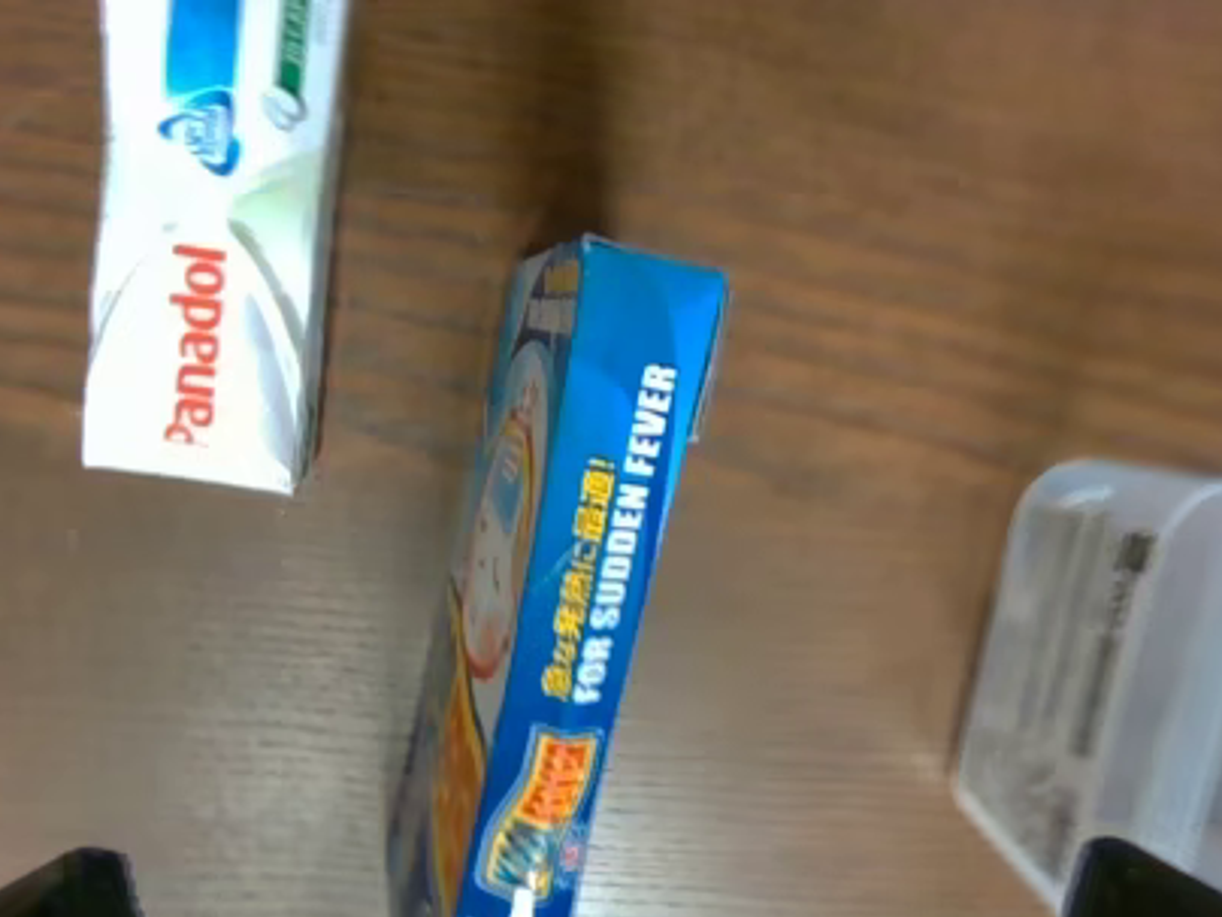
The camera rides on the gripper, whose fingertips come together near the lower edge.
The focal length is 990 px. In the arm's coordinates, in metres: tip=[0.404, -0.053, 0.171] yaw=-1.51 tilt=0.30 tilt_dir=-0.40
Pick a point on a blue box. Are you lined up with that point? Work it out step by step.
Blue box: pixel (603, 376)
Where the gripper would land: (514, 666)
Offset right in the picture ≈ 0.014 m
Offset up in the picture ≈ 0.048 m
Picture right, in the arm's axes = (cos(yaw), sin(yaw)) = (cos(-1.51), sin(-1.51)) = (0.061, -0.998)
Picture up, in the arm's axes = (-sin(yaw), cos(yaw)) = (0.998, 0.061)
Move = offset right × picture right + offset up × picture up = 0.014 × (0.061, -0.998) + 0.048 × (0.998, 0.061) = (0.049, -0.011) m
Target = tip + move = (0.404, -0.053) + (0.049, -0.011) = (0.453, -0.064) m
Length of the move = √(0.049² + (-0.011)²) = 0.050 m
Lined up (within 0.02 m)? 0.050 ≥ 0.02, so no
